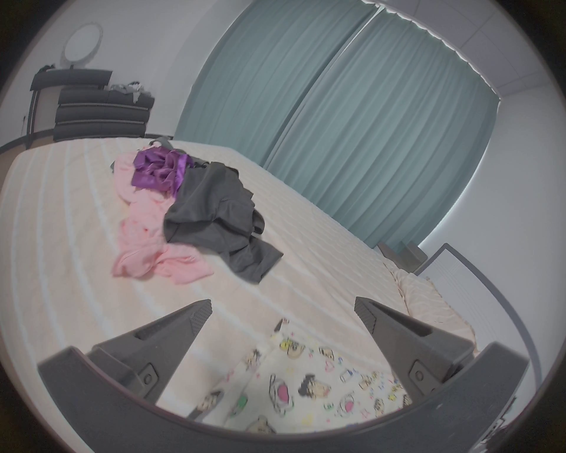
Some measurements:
Depth reading at the spot at <294, 111>? In meters, please. Just the number.

1.2

Estimate, in the real 3D scene, the distance from the spot at <260, 162> to the spot at <300, 145>. In meters, please. Just the number.

0.5

Camera distance of the spot at <291, 177>? In meters, please. Just the number.

1.5

Tell me the distance from the viewpoint to the spot at <260, 162>. In meters, please. Just the number.

1.5

Camera-to-spot at <151, 252> range? In meters, please. Just the number.

0.2

Straight-line distance, the spot at <294, 111> to the spot at <343, 130>? In meters, please. Just the number.

0.5

What depth would a depth sensor at the camera report for the spot at <230, 144>? In meters, please. Just the number.

1.6

What's the distance to the spot at <300, 145> from the camera position? In meters, please. Just the number.

1.3

